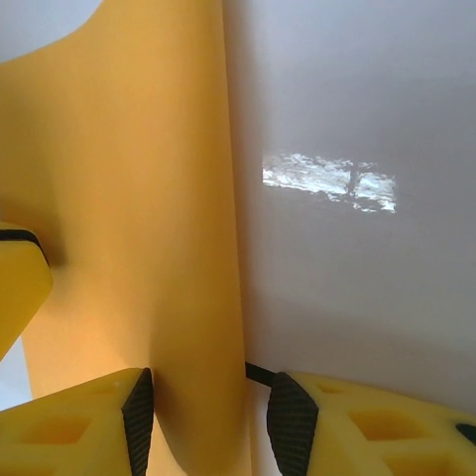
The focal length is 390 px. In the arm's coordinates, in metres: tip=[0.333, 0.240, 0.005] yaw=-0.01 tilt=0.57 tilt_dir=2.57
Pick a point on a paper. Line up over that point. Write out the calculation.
Paper: pixel (132, 198)
Where the gripper would land: (219, 386)
Offset right in the picture ≈ -0.017 m
Offset up in the picture ≈ 0.044 m
Picture right, in the arm's axes = (cos(yaw), sin(yaw)) = (cos(-0.01), sin(-0.01)) = (1.000, -0.010)
Picture up, in the arm's axes = (-sin(yaw), cos(yaw)) = (0.010, 1.000)
Move = offset right * picture right + offset up * picture up = -0.017 * (1.000, -0.010) + 0.044 * (0.010, 1.000) = (-0.017, 0.044) m
Goal = tip + move = (0.333, 0.240) + (-0.017, 0.044) = (0.316, 0.284) m
Distance to move = sqrt((-0.017)^2 + 0.044^2) = 0.047 m
Already lined up (within 0.02 m)? 0.047 >= 0.02, so no
